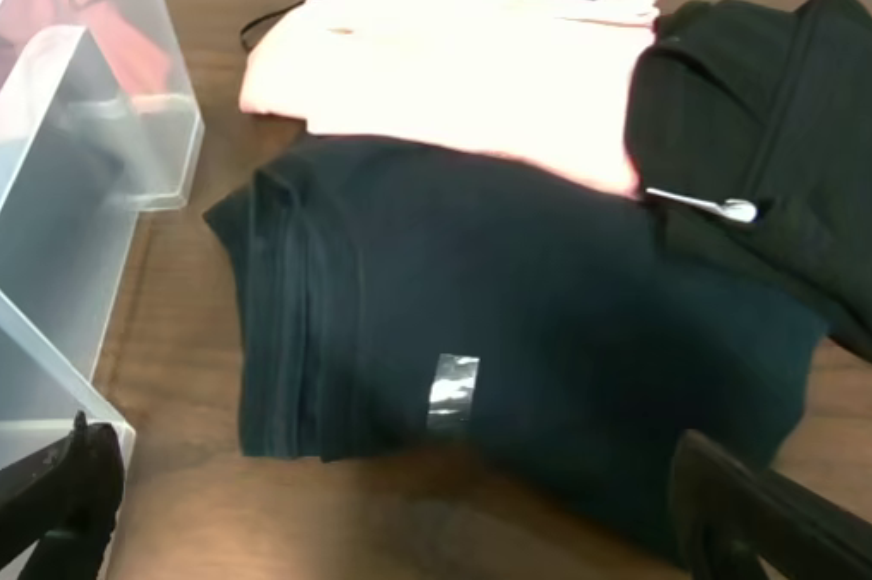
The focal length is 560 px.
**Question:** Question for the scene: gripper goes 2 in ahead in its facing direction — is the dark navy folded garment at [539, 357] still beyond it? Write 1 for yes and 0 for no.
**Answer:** 1

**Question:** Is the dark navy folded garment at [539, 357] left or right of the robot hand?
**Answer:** Right, that's it.

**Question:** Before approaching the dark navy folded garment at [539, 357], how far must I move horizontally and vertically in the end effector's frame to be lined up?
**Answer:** The gripper should go 1.7 in to the right and 0.9 in down.

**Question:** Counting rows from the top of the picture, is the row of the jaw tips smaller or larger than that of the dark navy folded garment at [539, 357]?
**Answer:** The row number is larger for the jaw tips.

